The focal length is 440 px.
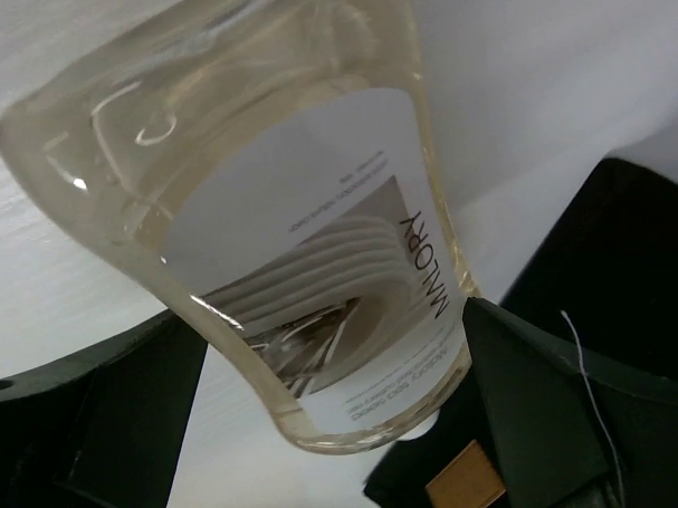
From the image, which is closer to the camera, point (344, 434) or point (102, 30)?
point (102, 30)

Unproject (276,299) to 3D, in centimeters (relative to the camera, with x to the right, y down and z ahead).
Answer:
(-1.6, 1.2, 11.3)

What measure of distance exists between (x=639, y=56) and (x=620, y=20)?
0.020 meters

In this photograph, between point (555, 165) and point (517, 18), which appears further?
point (555, 165)

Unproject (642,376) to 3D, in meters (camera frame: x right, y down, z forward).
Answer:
(0.059, 0.024, 0.083)

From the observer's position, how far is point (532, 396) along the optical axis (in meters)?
0.100

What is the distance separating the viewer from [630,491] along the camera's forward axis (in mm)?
67

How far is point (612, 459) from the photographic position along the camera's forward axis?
7.0cm

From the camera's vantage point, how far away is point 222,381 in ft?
0.630

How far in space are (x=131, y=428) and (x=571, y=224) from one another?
19.2 centimetres

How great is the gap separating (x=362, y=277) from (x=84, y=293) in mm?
96

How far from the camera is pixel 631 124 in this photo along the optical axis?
0.181 m

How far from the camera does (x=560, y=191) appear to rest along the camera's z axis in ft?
0.626

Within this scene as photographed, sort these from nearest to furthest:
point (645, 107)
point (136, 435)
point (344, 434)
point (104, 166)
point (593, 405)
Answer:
point (593, 405) < point (136, 435) < point (104, 166) < point (344, 434) < point (645, 107)

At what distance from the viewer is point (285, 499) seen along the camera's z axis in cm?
27.1

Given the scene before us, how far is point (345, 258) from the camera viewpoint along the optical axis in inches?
4.52

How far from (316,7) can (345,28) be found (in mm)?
10

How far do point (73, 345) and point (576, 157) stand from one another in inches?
8.36

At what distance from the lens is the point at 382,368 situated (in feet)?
0.464

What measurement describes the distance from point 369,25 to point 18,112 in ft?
0.319

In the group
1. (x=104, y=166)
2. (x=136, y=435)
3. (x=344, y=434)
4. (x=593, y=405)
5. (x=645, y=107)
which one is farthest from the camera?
(x=645, y=107)

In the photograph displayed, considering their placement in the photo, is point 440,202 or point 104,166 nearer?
point 104,166

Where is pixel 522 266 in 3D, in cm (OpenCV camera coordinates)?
(9.0, 0.6, 21.2)
